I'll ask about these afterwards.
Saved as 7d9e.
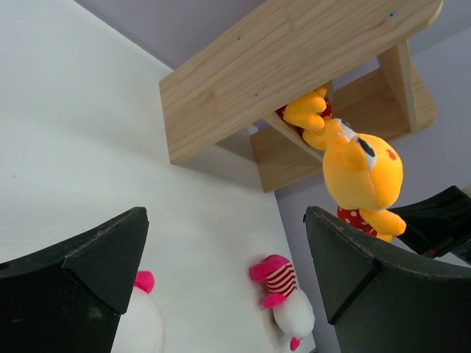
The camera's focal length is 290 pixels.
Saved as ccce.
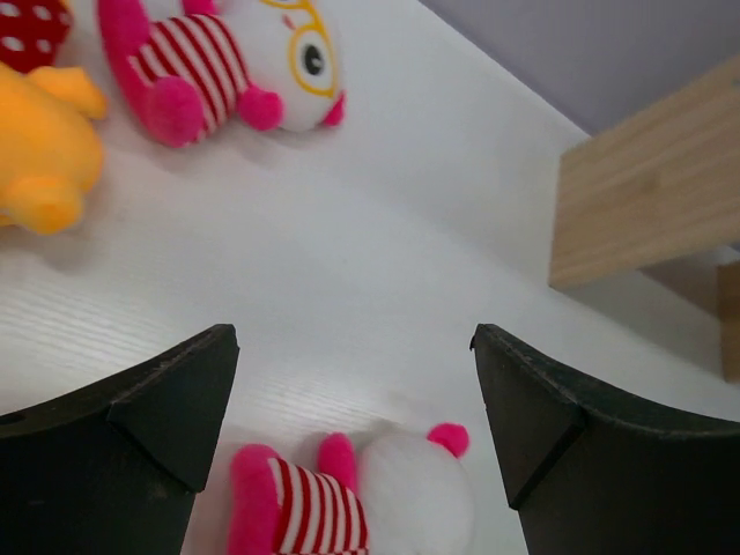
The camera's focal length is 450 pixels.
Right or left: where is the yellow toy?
left

